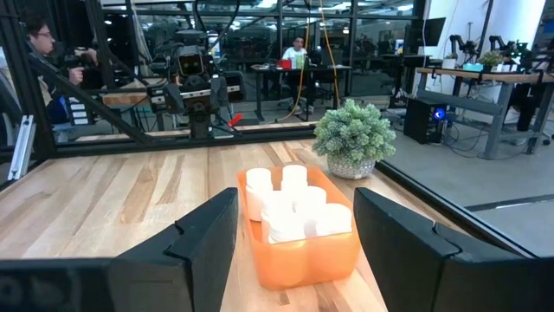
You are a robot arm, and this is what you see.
1. The point at column 342, row 92 vs the point at column 365, row 243: how much deeper into the scene is the first? A rough figure will do.
14 ft
2. Does the camera see the table @ column 147, row 186 from a shorter distance than the point at column 505, row 84?
yep
3. How far does the camera sit from the point at column 467, row 191? A rough figure will do.
8 ft
4. How far away from the viewer does the point at column 405, row 79 sit? A rough figure will do.
14 ft
